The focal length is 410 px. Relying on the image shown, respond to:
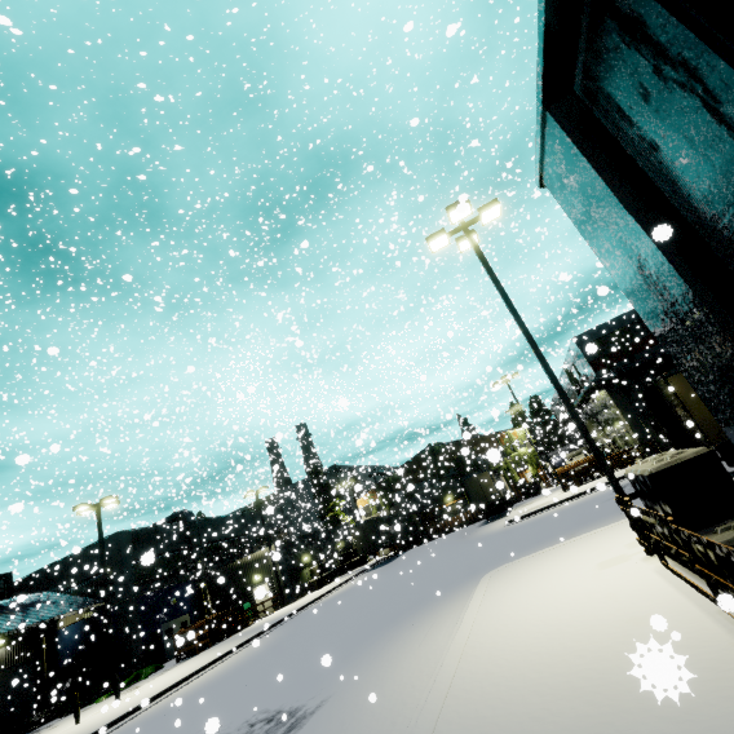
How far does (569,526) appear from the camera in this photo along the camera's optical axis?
18.3 metres

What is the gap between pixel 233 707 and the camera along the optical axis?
12328mm

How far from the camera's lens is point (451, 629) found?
1073cm

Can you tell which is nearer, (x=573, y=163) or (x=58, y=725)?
(x=573, y=163)

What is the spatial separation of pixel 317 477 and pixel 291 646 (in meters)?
40.1

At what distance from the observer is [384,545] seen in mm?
39776

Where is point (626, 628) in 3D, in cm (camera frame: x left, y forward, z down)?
(-380, 612, 382)

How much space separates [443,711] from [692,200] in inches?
275

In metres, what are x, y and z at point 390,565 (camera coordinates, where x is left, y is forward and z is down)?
(-2.11, 36.24, 16.97)

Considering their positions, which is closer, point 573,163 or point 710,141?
point 710,141

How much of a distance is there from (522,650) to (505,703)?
1.61 m

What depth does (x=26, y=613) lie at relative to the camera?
2971cm

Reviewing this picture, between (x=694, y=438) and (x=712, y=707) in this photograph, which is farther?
(x=694, y=438)

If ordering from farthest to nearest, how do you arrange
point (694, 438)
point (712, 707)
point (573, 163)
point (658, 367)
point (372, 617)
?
point (658, 367)
point (372, 617)
point (694, 438)
point (712, 707)
point (573, 163)

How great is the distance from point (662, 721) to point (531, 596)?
6.00 meters

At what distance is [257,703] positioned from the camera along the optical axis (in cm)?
1164

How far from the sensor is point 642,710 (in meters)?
4.26

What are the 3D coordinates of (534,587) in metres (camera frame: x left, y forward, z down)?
(-4.11, 10.24, 5.37)

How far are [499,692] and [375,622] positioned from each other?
11.0 metres

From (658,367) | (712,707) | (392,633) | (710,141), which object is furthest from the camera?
(658,367)

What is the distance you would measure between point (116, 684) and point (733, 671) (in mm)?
27056

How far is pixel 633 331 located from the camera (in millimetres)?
33861

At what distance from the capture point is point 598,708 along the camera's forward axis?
4584mm
